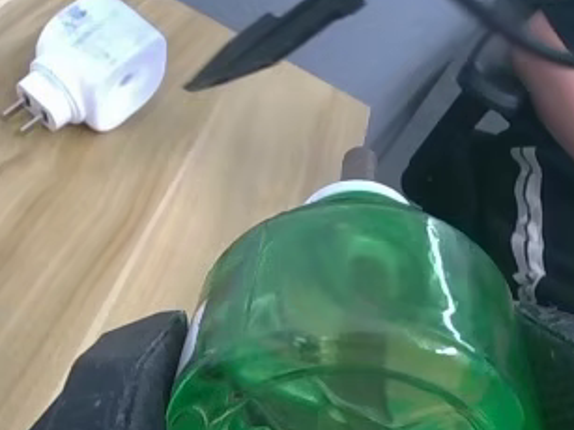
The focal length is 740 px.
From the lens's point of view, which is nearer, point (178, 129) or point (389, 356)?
point (389, 356)

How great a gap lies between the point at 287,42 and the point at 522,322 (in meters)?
0.27

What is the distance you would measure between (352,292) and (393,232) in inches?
0.49

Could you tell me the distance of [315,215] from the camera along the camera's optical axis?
3.80 inches

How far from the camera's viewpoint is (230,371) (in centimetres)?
8.0

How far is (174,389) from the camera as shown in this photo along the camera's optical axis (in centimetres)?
8.4

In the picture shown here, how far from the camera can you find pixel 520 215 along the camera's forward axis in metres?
0.93

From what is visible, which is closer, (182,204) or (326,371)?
(326,371)

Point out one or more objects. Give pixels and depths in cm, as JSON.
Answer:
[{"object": "translucent green plastic bottle", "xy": [348, 393], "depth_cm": 8.0}, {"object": "white rounded plug-in heater", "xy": [98, 60], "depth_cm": 39.0}]

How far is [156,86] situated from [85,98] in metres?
0.06

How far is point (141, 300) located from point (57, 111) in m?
0.12

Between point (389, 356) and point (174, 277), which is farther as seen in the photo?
point (174, 277)

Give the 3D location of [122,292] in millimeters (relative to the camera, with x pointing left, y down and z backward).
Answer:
(74, 35, -334)

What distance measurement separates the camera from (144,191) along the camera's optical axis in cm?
39.0

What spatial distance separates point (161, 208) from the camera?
0.39 meters

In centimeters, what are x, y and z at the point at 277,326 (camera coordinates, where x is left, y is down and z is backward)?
(0.1, 1.2, -8.1)

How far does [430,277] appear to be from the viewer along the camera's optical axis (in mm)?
86

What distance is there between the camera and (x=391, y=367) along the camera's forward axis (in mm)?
77
